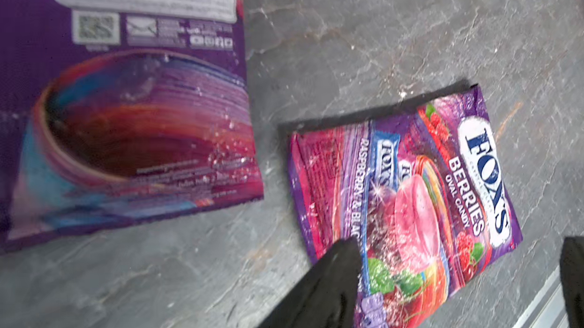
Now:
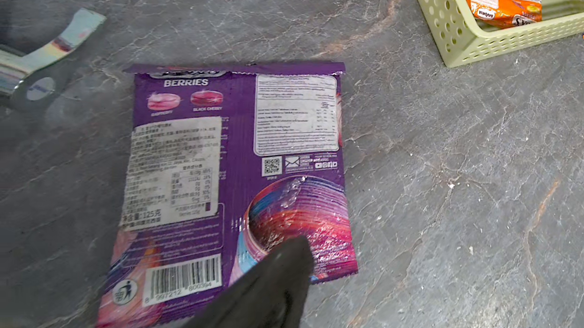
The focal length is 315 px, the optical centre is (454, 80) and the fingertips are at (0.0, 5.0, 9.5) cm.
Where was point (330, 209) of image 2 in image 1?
[219, 110]
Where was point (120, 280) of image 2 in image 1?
out of view
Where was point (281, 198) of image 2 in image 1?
[121, 84]
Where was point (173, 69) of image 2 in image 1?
out of view
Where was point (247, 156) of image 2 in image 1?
[35, 1]
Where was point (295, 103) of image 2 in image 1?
out of view
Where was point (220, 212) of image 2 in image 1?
out of view
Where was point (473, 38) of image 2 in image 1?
out of view
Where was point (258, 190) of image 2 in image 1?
[66, 66]
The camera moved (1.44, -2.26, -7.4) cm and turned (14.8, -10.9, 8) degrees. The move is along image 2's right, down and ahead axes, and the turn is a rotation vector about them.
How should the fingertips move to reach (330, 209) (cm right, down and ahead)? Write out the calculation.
In image 1: (219, 110)
Lens distortion: small
Corrected for the turn = (219, 110) rotated by (-14.8, 10.9, -8) degrees = (301, 215)
Shift in x = 301 − 330 = -29 px
Pixels from centre = 301 − 454 = -153 px
Depth = (focal length × move right − pixels from centre × move ahead) ÷ shift = (315 × 1.44 − (-153) × (-7.4)) ÷ (-29) = (453.6 − 1132.2) ÷ (-29) = -678.6 ÷ (-29) = 23.4 cm
Right of the camera ≈ -9.2 cm
Down from the camera ≈ 9.0 cm
Offset = (right, down, depth) − fingertips = (-9.2, 9.0, 23.4) − (0.0, 5.0, 9.5) = (-9.2, 4.0, 13.9) cm
Is that point where the fingertips would close? no
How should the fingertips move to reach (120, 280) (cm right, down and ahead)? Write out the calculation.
In image 1: out of view, so can't triangulate
Depth by eye ≈ 17.7 cm
Right of the camera ≈ -18.8 cm
Down from the camera ≈ 10.6 cm
Offset = (right, down, depth) − fingertips = (-18.8, 10.6, 17.7) − (0.0, 5.0, 9.5) = (-18.8, 5.6, 8.2) cm
Is that point where the fingertips would close? no
